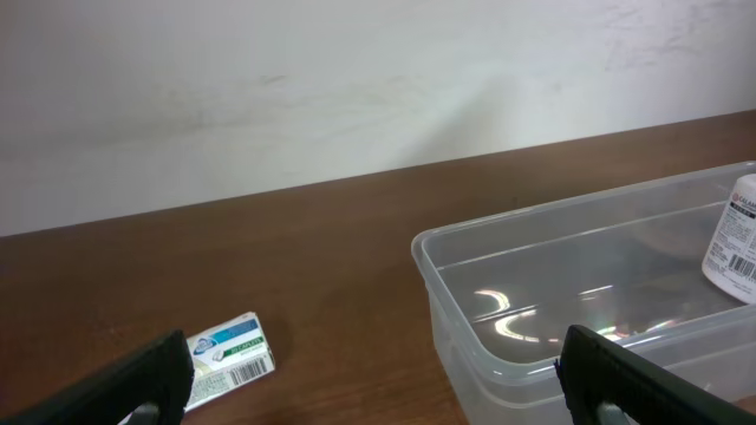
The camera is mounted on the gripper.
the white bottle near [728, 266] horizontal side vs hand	right
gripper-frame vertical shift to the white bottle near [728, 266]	108 mm down
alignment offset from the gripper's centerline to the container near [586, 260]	176 mm to the right and 106 mm down
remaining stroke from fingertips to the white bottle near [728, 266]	197 mm
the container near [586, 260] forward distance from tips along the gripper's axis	203 mm
